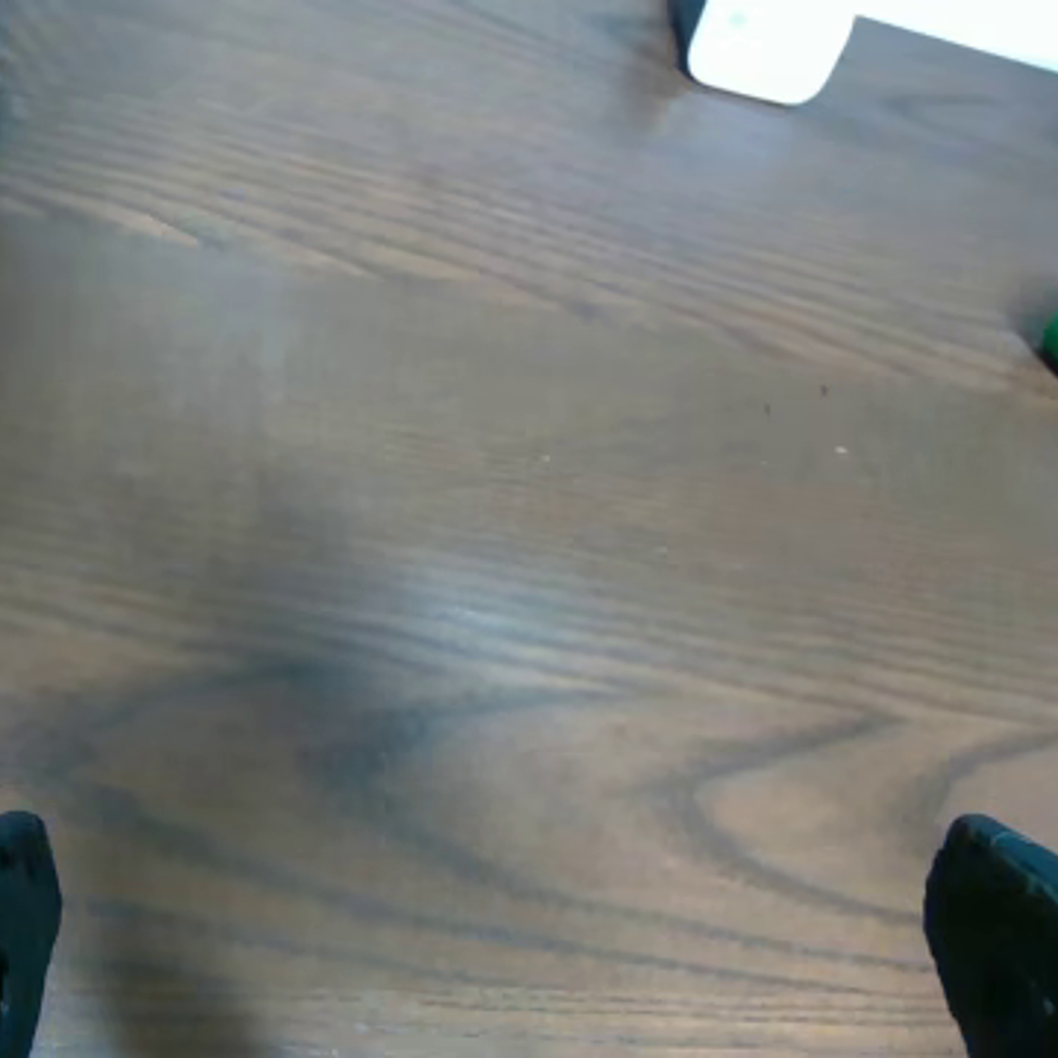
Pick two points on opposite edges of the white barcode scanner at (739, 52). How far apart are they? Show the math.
True span ≈ 8.8 cm
Edge pixels: (683, 52), (839, 52)
Apparent span = 839 - 683 = 156 px
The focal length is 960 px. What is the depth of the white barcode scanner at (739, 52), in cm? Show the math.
Distance from the camera = focal length × true span / apparent span = 960 × 8.8 / 156 = 54.2 cm
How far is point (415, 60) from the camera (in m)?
0.496
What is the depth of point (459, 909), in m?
0.289
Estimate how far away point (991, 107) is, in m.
0.645
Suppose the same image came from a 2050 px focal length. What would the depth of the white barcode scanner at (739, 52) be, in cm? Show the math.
Distance from the camera = focal length × true span / apparent span = 2050 × 8.8 / 156 = 115.6 cm
